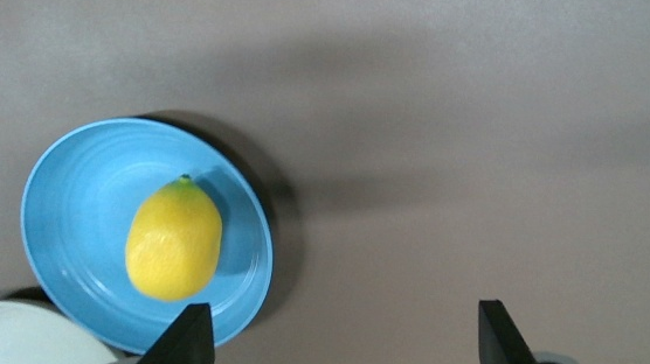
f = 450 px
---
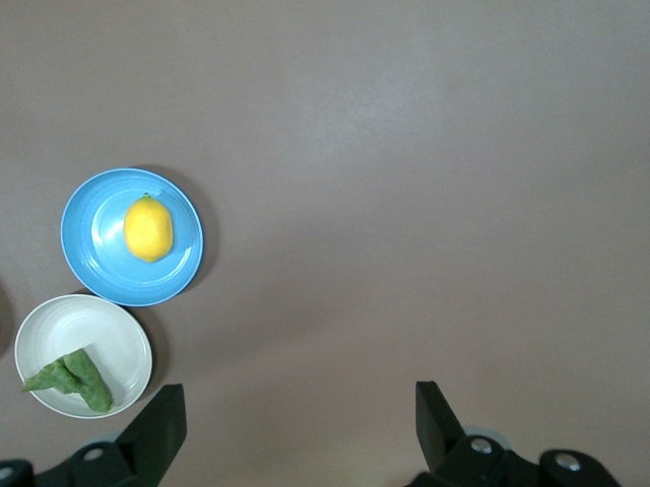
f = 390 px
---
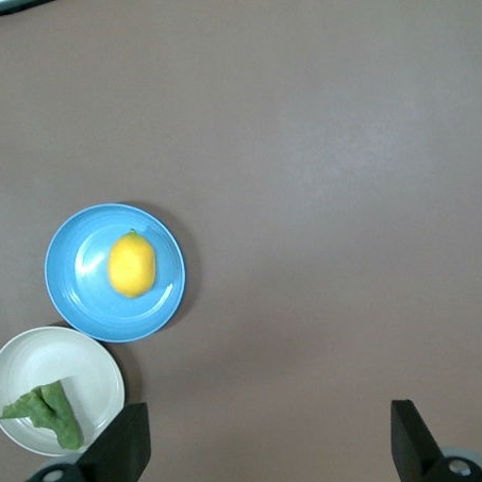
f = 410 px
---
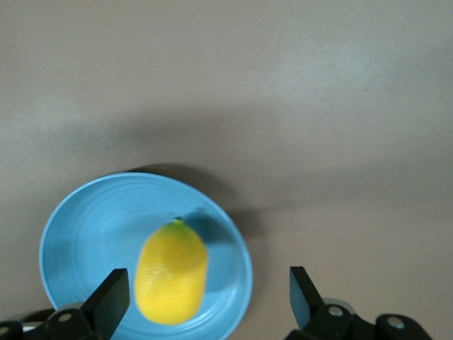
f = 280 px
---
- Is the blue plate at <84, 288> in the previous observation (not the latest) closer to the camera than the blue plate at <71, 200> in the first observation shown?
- nope
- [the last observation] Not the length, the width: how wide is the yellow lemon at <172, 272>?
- 2.2 inches
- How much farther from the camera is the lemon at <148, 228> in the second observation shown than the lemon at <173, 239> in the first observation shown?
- 8.4 inches
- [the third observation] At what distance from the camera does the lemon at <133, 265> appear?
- 21.3 inches
